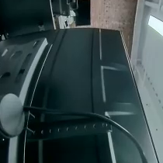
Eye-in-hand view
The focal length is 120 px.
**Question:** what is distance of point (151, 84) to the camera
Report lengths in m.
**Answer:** 2.67 meters.

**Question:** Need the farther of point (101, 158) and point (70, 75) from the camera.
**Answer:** Point (70, 75).

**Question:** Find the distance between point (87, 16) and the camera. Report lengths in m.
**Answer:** 2.87 meters.

